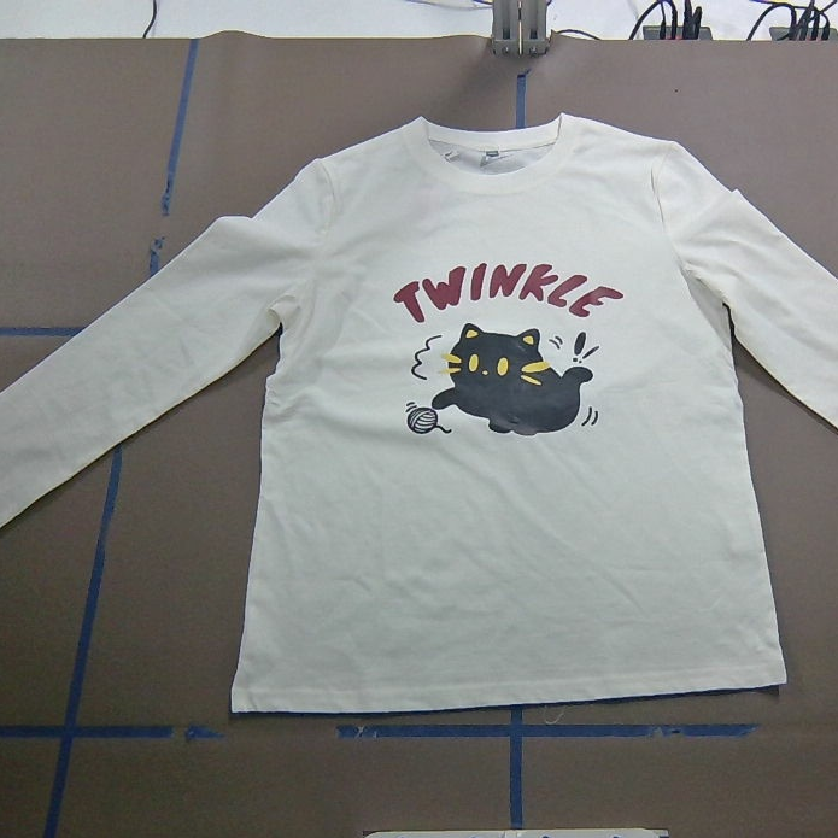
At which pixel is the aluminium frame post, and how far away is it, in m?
(520, 28), 0.993 m
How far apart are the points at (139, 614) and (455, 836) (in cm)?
35.7
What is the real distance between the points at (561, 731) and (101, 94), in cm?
90.3
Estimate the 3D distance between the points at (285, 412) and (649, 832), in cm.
52.6
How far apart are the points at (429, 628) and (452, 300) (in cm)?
34.7
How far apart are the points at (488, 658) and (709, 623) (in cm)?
20.9
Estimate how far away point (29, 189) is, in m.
0.955
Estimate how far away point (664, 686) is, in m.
0.767
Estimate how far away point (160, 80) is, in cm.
102.0
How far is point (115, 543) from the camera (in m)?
0.818
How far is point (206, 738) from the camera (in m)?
0.752
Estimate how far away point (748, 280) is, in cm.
91.0
